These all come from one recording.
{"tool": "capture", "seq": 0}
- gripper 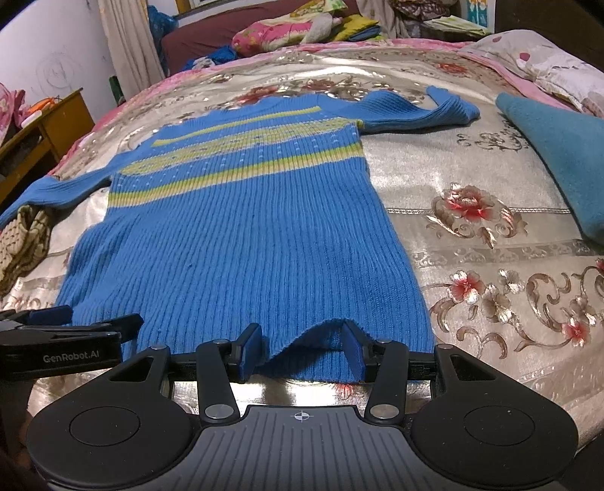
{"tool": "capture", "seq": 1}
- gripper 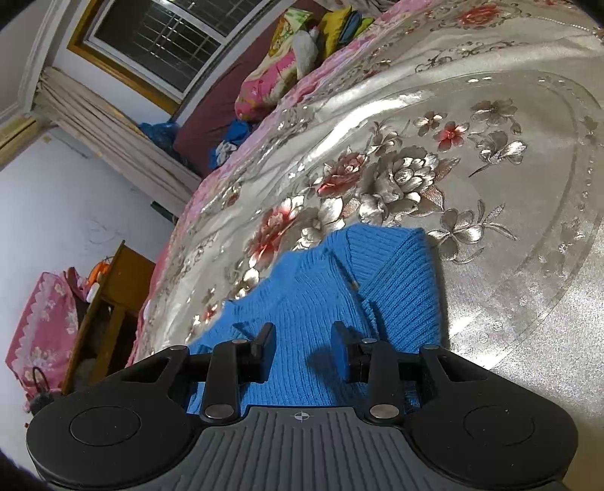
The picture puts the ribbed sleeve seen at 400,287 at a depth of 16.4 cm.
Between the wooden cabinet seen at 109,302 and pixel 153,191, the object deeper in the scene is pixel 153,191.
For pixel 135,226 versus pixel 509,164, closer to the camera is pixel 509,164.
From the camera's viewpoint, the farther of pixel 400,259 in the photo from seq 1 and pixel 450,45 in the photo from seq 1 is pixel 450,45 in the photo from seq 1.
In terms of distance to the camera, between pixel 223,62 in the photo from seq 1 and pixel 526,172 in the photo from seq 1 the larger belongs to pixel 223,62 in the photo from seq 1.
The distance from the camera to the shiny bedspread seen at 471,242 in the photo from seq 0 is 19.9 cm.
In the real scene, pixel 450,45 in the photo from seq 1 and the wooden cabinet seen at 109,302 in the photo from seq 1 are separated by 163.0 cm, point to point.
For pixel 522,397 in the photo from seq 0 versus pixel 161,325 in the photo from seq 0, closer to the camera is pixel 522,397 in the photo from seq 0.
